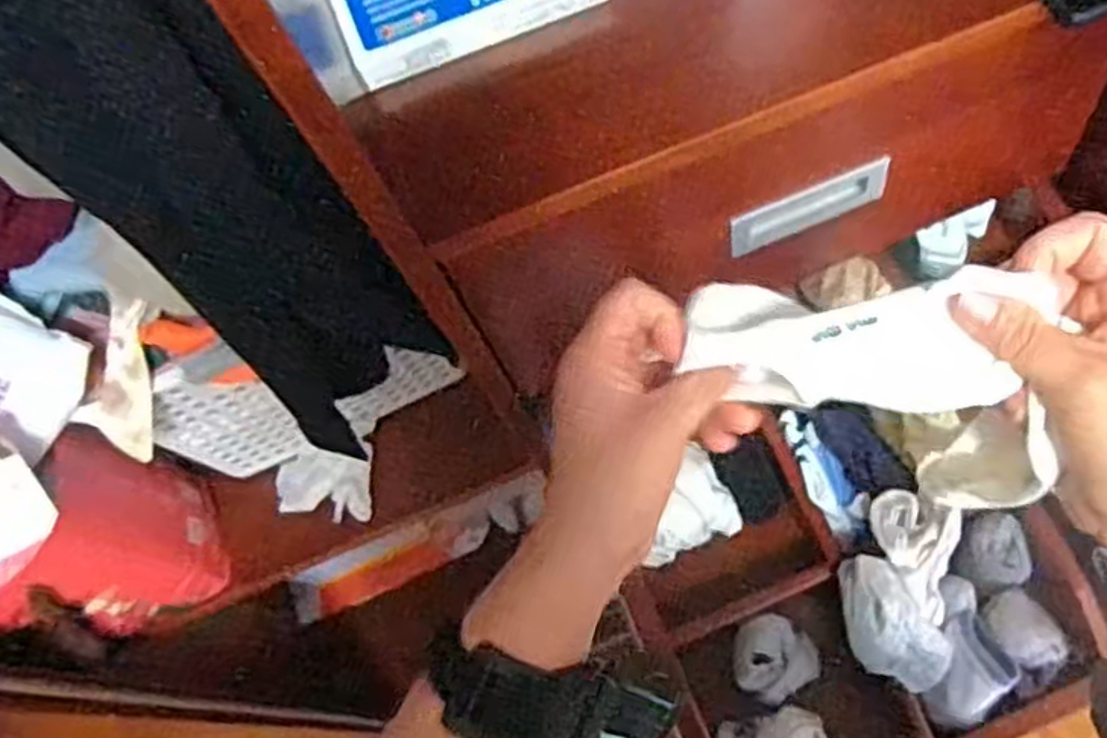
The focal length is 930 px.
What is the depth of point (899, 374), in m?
0.355
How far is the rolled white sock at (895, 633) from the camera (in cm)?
59.4
